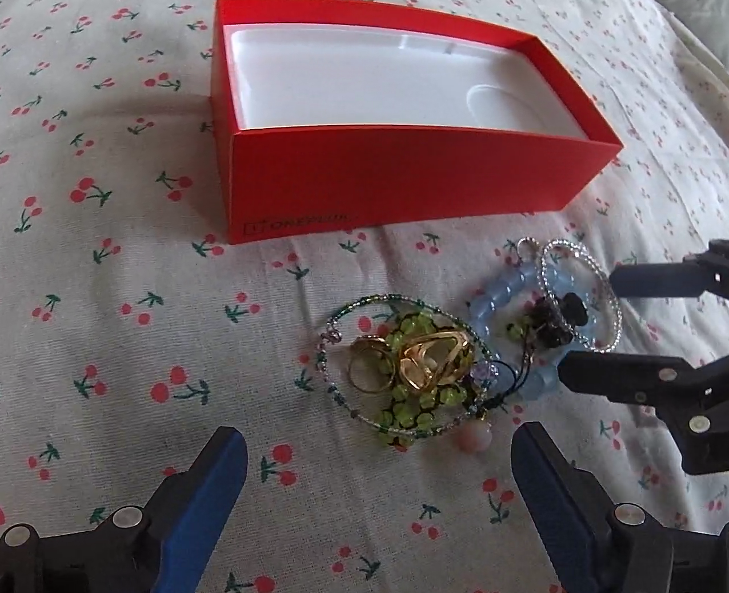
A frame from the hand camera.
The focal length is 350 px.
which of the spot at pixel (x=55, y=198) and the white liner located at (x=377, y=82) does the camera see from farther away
The white liner located at (x=377, y=82).
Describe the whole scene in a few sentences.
An open red box with a white interior sits on a pale cloth printed with small red cherries. In front of it is a small pile of jewellery, including beaded pieces in green, blue and black and some gold-coloured pieces. Dark gripper fingers reach in from the bottom and right, and one pair is next to a silvery beaded loop.
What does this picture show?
Dark robot gripper fingers surround a small heap of beaded jewellery beside an open red box on a cherry-print cloth.
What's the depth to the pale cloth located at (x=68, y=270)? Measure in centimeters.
12.8 centimetres.
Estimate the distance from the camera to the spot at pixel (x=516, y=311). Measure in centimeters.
17.8 centimetres.
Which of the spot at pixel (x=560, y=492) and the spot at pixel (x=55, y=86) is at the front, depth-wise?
The spot at pixel (x=560, y=492).
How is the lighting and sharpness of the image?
Dim, soft light and slightly blurry
